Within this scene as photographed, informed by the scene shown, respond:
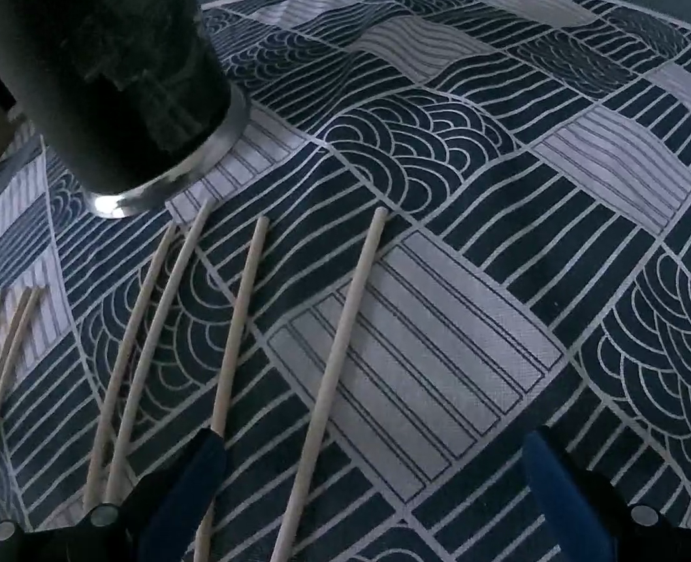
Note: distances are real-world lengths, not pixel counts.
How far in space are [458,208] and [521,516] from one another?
0.12 meters

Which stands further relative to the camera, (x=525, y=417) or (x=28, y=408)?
(x=28, y=408)

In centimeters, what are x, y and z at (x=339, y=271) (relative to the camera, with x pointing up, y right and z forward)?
(0.4, -0.2, 15.1)

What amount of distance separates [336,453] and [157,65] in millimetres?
175

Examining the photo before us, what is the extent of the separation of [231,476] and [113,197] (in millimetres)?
161

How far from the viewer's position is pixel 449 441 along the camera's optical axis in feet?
0.37

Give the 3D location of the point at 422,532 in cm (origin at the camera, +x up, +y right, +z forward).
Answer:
(-7.4, 2.2, 10.0)

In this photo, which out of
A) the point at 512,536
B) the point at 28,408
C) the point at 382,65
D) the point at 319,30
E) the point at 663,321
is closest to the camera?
the point at 512,536

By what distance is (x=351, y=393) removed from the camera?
4.98 inches

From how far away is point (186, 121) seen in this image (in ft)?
0.59

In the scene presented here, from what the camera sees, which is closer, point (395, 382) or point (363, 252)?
point (395, 382)

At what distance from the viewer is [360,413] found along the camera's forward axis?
0.12m

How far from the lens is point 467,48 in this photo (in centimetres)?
22.5

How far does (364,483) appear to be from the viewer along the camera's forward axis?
111 mm

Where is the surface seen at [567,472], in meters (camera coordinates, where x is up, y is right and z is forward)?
(-0.044, 0.052, 0.075)

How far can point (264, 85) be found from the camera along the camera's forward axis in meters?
0.23

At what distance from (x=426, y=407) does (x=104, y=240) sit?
0.18m

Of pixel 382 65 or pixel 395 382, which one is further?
pixel 382 65

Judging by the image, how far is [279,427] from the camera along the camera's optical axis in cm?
12.4

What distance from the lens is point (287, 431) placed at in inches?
4.86

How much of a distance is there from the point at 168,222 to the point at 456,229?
134 mm

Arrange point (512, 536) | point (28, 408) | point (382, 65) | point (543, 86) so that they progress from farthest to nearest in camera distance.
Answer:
1. point (382, 65)
2. point (543, 86)
3. point (28, 408)
4. point (512, 536)

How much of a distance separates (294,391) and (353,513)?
0.147ft
